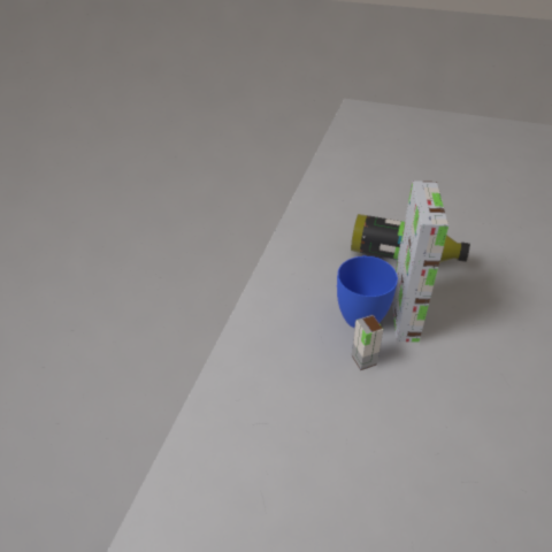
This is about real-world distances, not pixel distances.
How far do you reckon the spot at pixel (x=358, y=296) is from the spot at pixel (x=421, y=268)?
92mm

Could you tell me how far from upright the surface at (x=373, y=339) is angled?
0 degrees

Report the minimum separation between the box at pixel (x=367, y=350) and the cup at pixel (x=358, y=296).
22mm

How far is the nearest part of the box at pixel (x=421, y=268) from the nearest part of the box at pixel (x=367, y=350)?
46mm

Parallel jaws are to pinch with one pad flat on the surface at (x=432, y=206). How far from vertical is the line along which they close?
0 degrees

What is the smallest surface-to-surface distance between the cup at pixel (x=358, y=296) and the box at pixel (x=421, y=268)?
6mm

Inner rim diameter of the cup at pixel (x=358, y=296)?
79mm

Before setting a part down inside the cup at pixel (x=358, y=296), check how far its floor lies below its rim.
74mm

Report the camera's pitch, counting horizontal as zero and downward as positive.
43 degrees

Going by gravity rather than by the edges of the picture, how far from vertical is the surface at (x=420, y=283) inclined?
0 degrees

